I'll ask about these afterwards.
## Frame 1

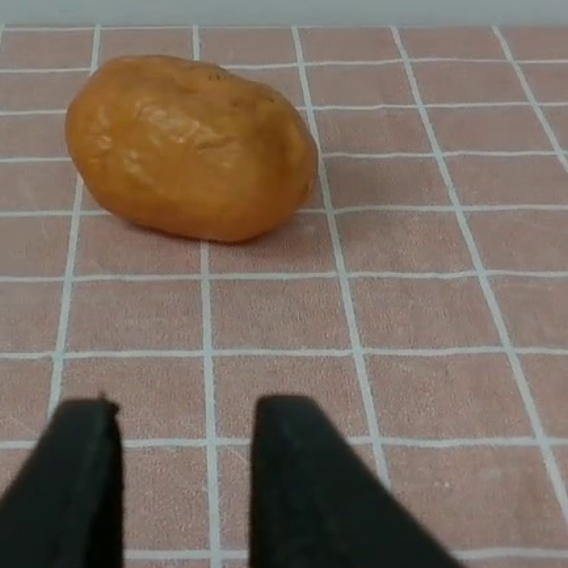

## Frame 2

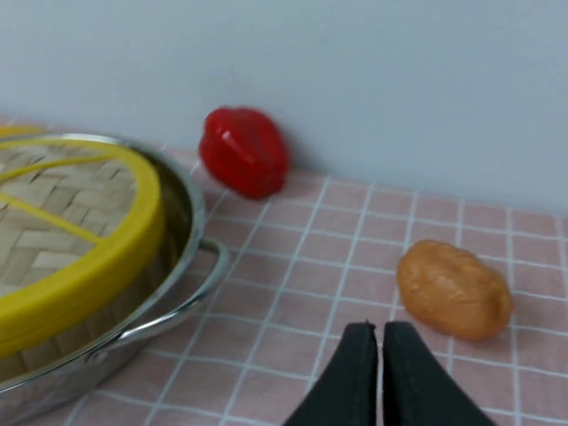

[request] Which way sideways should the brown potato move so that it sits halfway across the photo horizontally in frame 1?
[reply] right
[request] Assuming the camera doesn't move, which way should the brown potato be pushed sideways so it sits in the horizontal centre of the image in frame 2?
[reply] left
